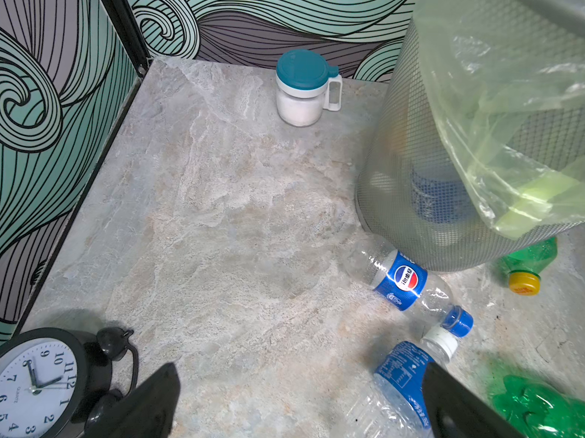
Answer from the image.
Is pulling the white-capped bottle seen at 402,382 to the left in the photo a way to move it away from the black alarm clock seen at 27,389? No.
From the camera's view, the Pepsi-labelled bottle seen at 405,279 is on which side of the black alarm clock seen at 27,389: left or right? Right.
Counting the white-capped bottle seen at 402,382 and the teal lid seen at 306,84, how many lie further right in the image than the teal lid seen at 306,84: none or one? One.
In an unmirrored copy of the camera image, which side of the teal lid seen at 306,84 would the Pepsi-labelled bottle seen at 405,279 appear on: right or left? Right.
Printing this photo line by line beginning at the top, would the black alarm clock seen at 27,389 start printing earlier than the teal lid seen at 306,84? No.
